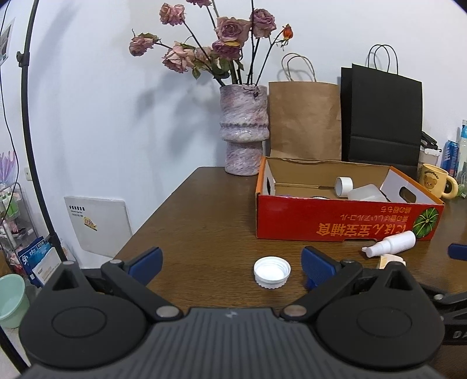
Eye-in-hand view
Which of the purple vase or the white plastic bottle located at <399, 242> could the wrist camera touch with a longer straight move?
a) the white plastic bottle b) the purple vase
b
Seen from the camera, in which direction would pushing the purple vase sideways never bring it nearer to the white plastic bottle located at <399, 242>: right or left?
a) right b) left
b
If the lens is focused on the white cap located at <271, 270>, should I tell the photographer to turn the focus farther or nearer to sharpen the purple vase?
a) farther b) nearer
a
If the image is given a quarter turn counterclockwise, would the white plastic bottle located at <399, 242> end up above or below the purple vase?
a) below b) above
b
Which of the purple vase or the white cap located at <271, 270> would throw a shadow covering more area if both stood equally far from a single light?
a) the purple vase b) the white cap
a
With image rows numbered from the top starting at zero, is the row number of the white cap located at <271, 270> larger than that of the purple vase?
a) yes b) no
a
